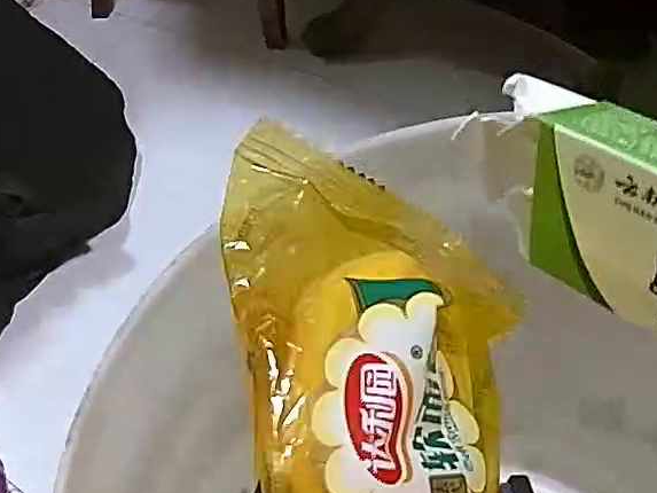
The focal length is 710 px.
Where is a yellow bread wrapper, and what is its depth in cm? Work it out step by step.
Position in the image: (367, 313)
Edge pixels: (257, 458), (496, 450)
Size in the image = sqrt((496 - 257)^2 + (458 - 450)^2) = 239 px
Actual size ≈ 3.8 cm
Depth = focal length * actual size / size in the image = 710 * 3.8 / 239 = 11.3 cm
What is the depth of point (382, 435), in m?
0.102
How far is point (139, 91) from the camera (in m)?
1.108
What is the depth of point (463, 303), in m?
0.124
